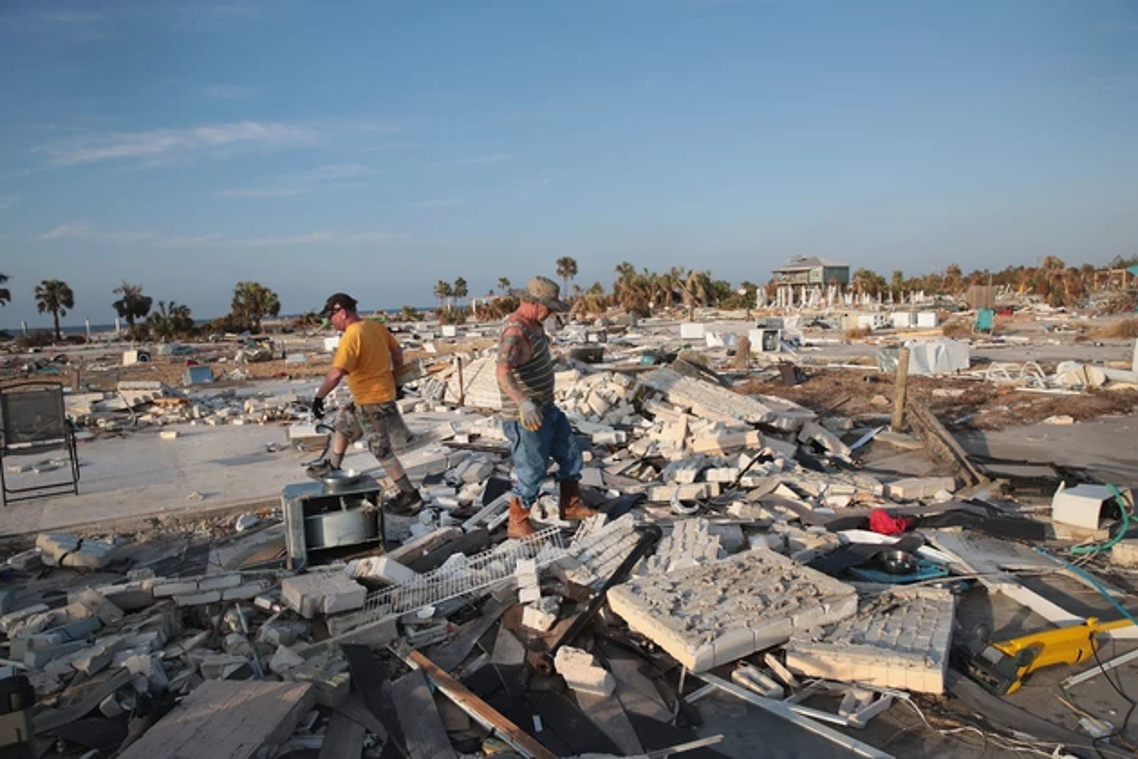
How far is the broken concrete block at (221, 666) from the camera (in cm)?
349.4
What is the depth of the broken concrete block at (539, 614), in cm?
398.9
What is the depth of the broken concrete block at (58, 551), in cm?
523.4
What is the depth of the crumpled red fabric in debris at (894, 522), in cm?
532.0
